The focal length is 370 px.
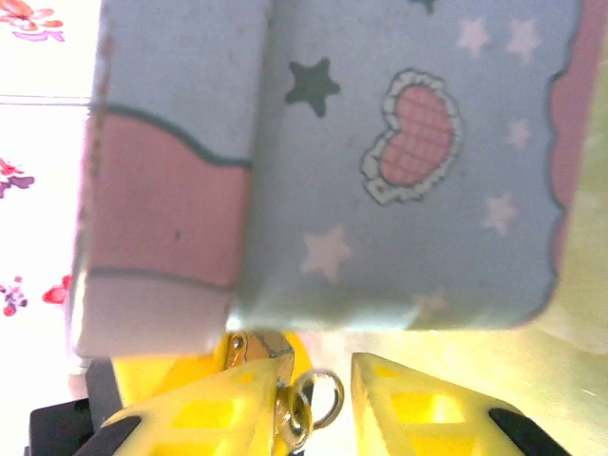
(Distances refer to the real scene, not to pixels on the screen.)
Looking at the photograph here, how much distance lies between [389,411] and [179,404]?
39mm

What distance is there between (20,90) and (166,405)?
895 millimetres

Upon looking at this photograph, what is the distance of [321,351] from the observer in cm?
22.6

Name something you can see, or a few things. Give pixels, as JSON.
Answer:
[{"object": "tin", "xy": [380, 142]}, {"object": "key", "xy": [293, 423]}]

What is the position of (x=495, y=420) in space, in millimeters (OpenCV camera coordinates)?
(31, 32, 60)

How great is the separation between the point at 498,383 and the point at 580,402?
0.077ft

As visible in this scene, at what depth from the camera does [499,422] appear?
2.37 inches

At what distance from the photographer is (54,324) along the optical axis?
650 millimetres

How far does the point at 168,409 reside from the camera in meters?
0.067

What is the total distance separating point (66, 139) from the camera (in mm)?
751

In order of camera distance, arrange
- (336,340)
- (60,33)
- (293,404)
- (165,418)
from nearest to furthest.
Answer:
(165,418), (293,404), (336,340), (60,33)

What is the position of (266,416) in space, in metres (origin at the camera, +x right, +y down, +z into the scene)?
(-0.009, 0.040, 0.079)

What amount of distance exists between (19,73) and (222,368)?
83.0cm

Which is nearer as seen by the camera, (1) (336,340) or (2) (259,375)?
(2) (259,375)

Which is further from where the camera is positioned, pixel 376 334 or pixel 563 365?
pixel 376 334

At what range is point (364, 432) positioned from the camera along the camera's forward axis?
0.076m

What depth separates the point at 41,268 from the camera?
0.670 meters

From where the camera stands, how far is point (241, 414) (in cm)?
6.5
